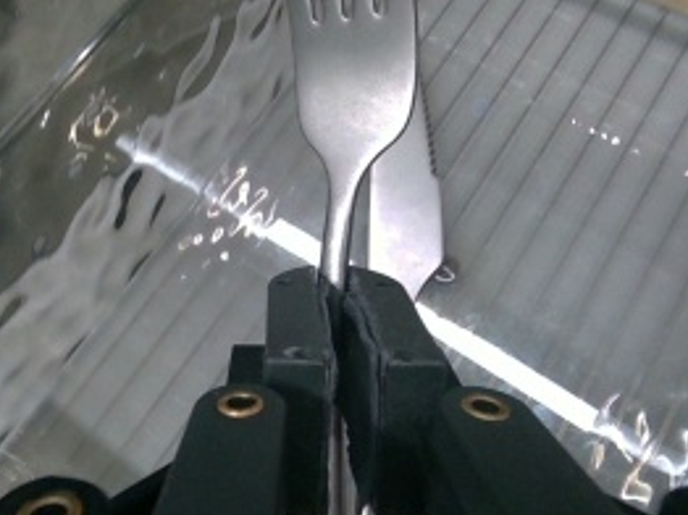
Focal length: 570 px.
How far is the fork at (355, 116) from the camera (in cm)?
10.6
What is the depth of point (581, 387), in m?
0.15
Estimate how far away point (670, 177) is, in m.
0.17
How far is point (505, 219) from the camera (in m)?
0.17
